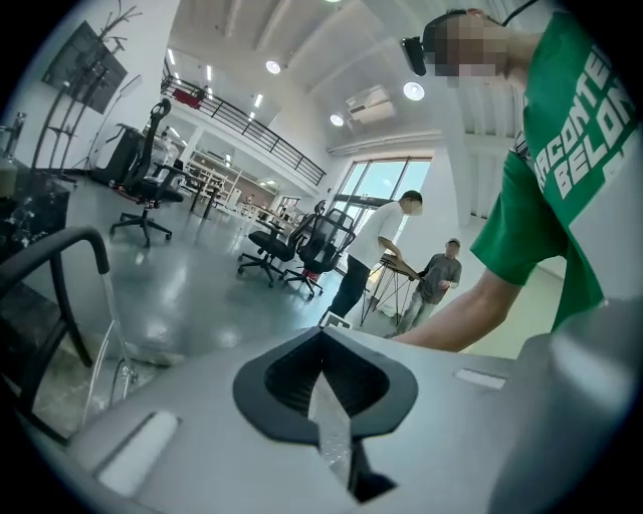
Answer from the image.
**How much extra distance from the camera does the point at (331, 280) have compared with the point at (309, 265) (meters)? Leave out the unit.**
1.60

**For this image, determine the depth of the point at (443, 243). Use meters. Leave out the unit.**
2.66

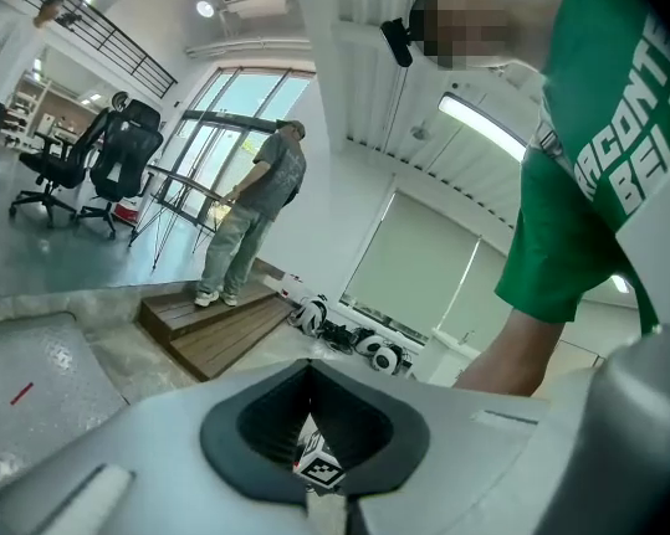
**How much extra distance from the camera does the point at (439, 263) have compared with the point at (167, 293) (meters)? Leave out the unit.**
1.99

**For this image, determine the depth of the point at (364, 169). Use meters. Leave out the unit.**
2.92

